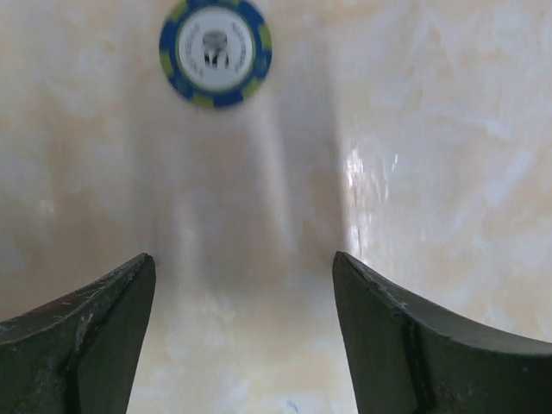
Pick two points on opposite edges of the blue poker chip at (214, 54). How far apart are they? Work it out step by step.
True span ~ 4.0 cm
Opposite edges: (159, 54), (272, 54)
Span in pixels = 272 - 159 = 113 px
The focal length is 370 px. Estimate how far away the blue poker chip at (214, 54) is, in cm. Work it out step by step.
Depth = focal length * true span / span in pixels = 370 * 4.0 / 113 = 13.1 cm
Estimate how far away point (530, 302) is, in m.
0.15
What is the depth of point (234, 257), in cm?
15.2
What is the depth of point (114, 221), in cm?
14.9
